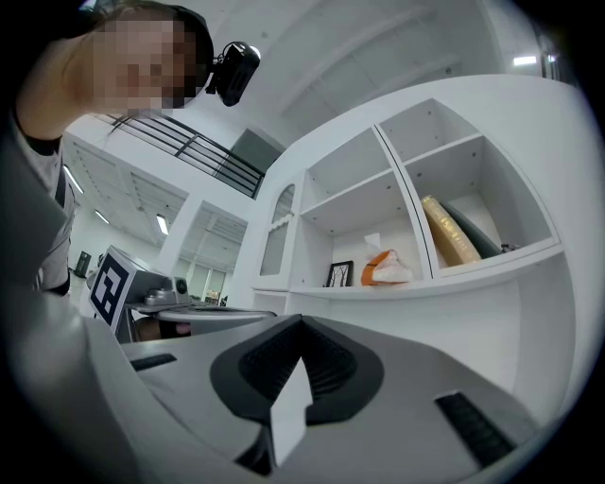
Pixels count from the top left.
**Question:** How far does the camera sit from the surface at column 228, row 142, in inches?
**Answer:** 97.1 inches

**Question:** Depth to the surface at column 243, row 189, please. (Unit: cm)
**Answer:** 237.7 centimetres

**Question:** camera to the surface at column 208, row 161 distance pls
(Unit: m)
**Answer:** 2.084 metres

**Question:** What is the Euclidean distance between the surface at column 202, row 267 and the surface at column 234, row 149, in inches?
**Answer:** 194.2 inches

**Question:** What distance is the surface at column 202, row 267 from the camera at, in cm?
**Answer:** 526.9 centimetres

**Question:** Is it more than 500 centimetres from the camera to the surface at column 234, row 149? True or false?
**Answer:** false

